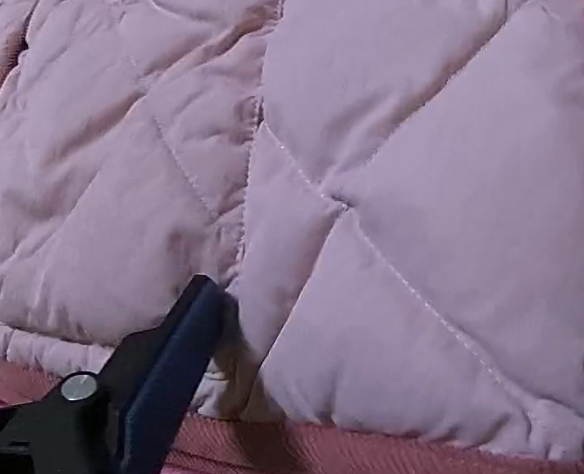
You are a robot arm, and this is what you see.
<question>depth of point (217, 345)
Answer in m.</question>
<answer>About 0.116 m</answer>
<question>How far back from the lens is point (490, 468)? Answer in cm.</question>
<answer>About 7.9 cm</answer>
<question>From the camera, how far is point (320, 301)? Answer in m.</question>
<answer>About 0.101 m</answer>
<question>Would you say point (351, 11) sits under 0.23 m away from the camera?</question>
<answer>Yes</answer>
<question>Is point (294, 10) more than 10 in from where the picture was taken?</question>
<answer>No</answer>
